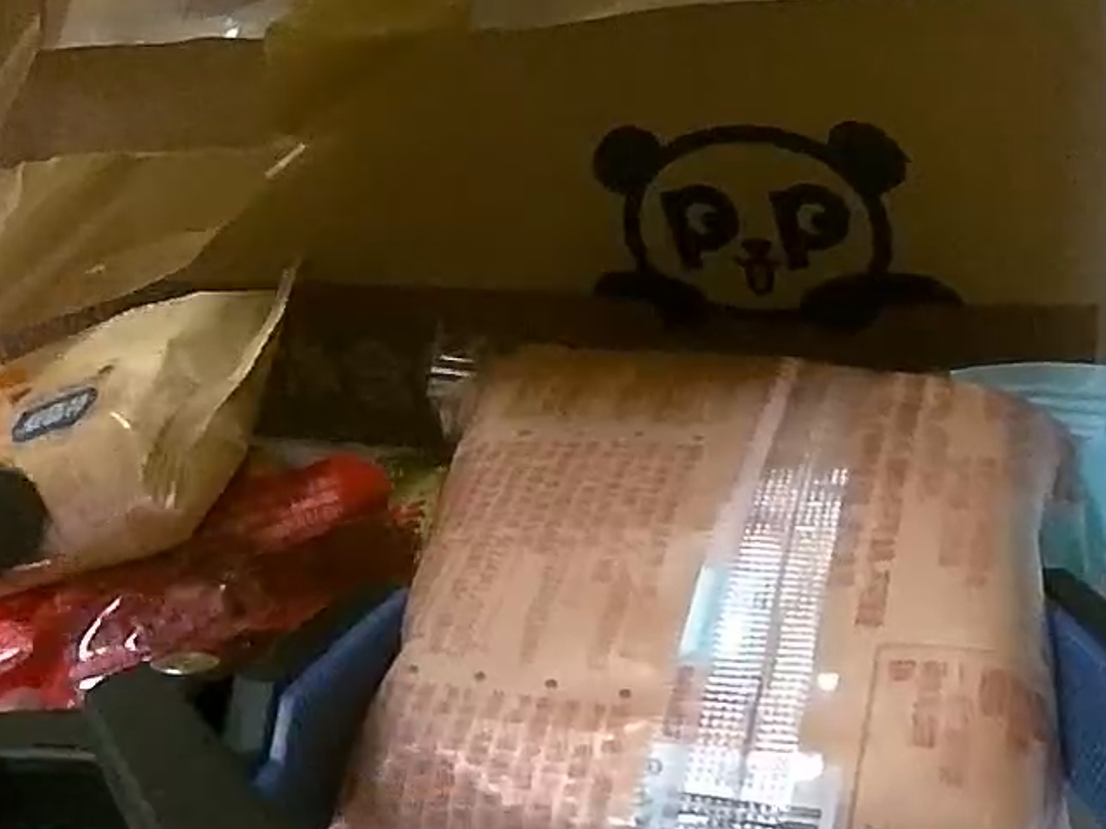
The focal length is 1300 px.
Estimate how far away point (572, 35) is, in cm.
17.8
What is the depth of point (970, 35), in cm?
16.5
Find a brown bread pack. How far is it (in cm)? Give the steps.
Pixel: (722, 681)
Edge pixels: (398, 661), (1047, 659)
Apparent size = sqrt((1047 - 398)^2 + (661 - 659)^2) = 649 px
Physical size ≈ 6.0 cm
Distance = focal length * physical size / apparent size = 1300 * 6.0 / 649 = 12.0 cm
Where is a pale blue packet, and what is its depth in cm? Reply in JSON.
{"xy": [1087, 532], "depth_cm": 14.5}
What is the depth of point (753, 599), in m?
0.116
